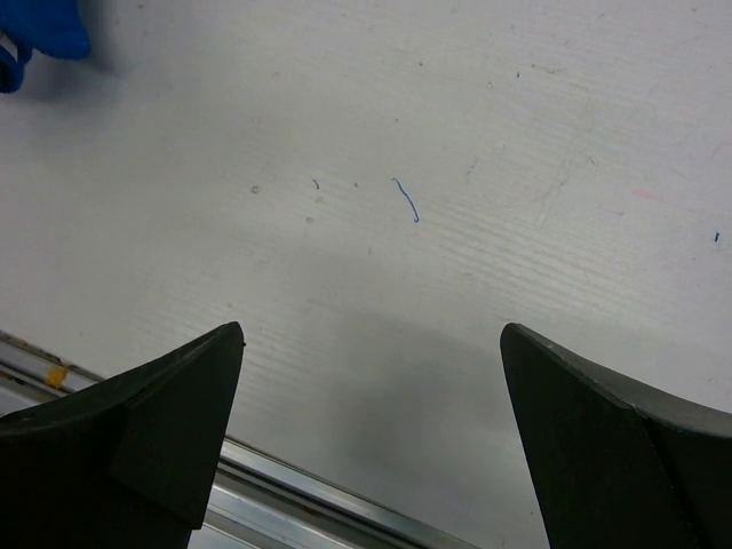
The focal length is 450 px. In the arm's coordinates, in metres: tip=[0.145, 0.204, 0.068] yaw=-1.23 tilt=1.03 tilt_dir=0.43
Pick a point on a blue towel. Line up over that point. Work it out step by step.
Blue towel: at (44, 25)
Spot straight below the gripper: (392, 338)
Gap right in the picture ≈ -0.143 m
Gap up in the picture ≈ 0.133 m
Picture right, in the arm's axes = (cos(yaw), sin(yaw)) = (cos(-1.23), sin(-1.23)) = (0.334, -0.942)
Picture up, in the arm's axes = (-sin(yaw), cos(yaw)) = (0.942, 0.334)
Move = gap right * picture right + gap up * picture up = -0.143 * (0.334, -0.942) + 0.133 * (0.942, 0.334) = (0.078, 0.179) m
Goal = tip + move = (0.145, 0.204) + (0.078, 0.179) = (0.223, 0.383) m
Length of the move = sqrt(0.078^2 + 0.179^2) = 0.195 m
Lined up already (within 0.02 m)? 0.195 >= 0.02, so no
